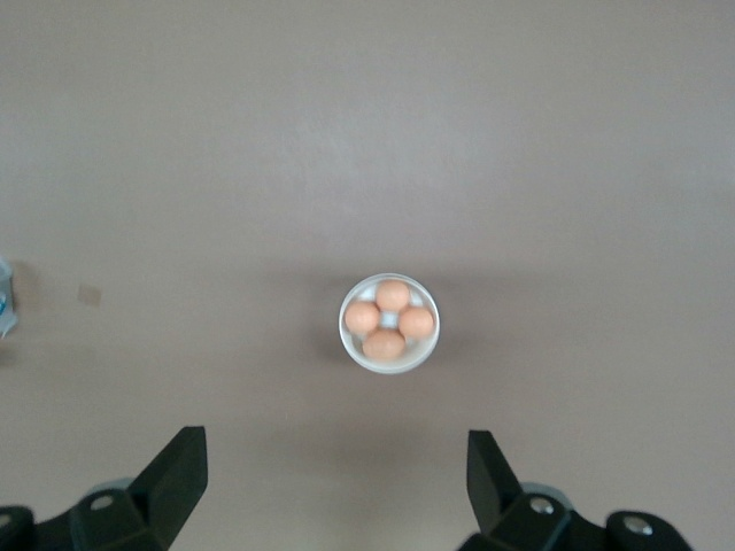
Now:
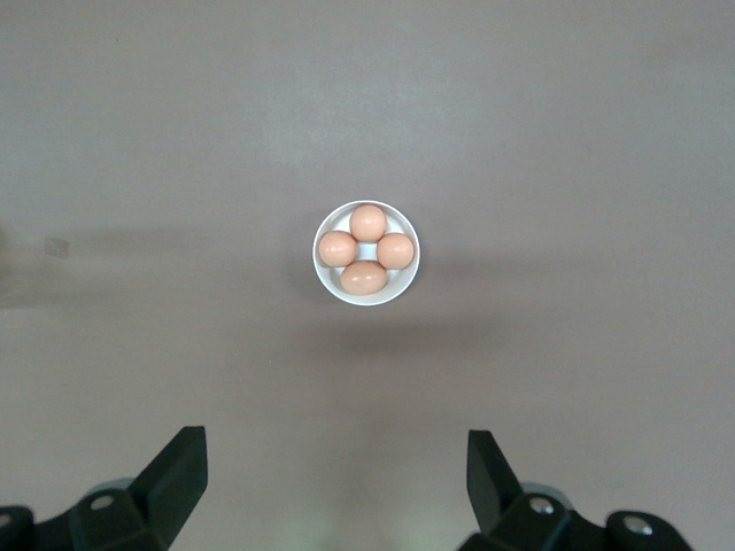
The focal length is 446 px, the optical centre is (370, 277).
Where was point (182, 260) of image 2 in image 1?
[211, 314]
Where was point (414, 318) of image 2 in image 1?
[426, 382]
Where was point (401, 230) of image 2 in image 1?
[422, 303]
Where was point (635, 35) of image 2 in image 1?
[641, 143]
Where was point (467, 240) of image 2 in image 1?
[481, 314]
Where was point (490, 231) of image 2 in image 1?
[503, 307]
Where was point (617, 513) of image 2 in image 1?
on the gripper
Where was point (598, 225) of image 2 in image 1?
[602, 308]
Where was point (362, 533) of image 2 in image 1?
out of view
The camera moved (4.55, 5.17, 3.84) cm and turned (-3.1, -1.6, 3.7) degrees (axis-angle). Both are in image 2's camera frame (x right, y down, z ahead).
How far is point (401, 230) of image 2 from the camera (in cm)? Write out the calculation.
Match in image 1: (422, 303)
Lens distortion: small
Without the rotation = (422, 303) rotated by (3.1, 1.6, -3.7) degrees = (435, 275)
Parallax in y = 275 − 230 = 45 px
Pixels from centre = 275 − 277 = -2 px
Depth = (focal length × move down − pixels from centre × move ahead) / parallax = (446 × 5.17 − (-2) × 3.84) / 45 = (2305.82 − (-7.68)) / 45 = 2313.5 / 45 = 51.4 cm
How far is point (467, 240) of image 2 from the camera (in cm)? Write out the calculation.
Match in image 1: (481, 314)
Lens distortion: small
Without the rotation = (481, 314) rotated by (3.1, 1.6, -3.7) degrees = (495, 282)
Parallax in y = 282 − 240 = 42 px
Pixels from centre = 282 − 277 = 5 px
Depth = (focal length × move down − pixels from centre × move ahead) / parallax = (446 × 5.17 − 5 × 3.84) / 42 = (2305.82 − 19.2) / 42 = 2286.62 / 42 = 54.4 cm
